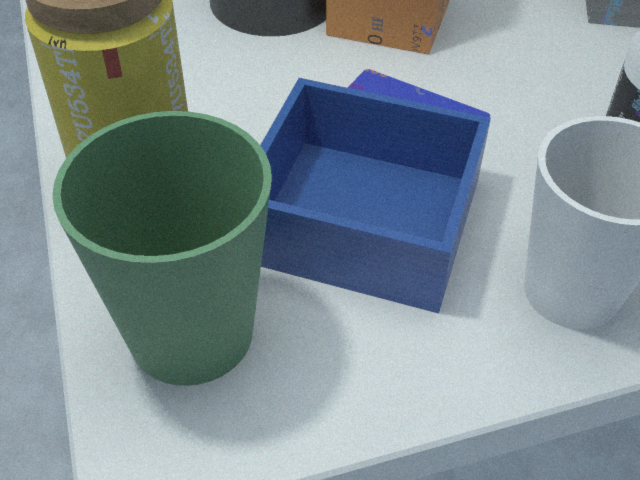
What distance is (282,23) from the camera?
538 millimetres

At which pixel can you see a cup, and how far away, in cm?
(169,211), 36.8 cm

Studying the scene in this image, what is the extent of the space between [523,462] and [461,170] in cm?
68.7

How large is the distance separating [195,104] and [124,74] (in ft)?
0.469

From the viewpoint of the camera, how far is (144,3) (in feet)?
1.123

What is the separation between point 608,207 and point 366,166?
13.2 centimetres

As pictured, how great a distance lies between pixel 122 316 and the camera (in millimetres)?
325

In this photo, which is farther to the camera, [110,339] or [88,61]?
[110,339]

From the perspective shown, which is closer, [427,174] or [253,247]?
[253,247]

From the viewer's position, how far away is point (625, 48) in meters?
0.538

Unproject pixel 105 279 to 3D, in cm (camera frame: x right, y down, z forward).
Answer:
(-7.9, 1.5, 30.3)

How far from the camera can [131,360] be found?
1.228ft

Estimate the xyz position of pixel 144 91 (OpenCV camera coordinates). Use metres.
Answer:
(-0.078, -0.066, 0.366)

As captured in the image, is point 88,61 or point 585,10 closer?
point 88,61

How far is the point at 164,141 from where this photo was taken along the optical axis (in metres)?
0.344

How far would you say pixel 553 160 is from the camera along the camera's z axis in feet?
1.198

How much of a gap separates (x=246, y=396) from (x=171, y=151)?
11.1 centimetres

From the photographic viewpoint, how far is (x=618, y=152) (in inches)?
14.58
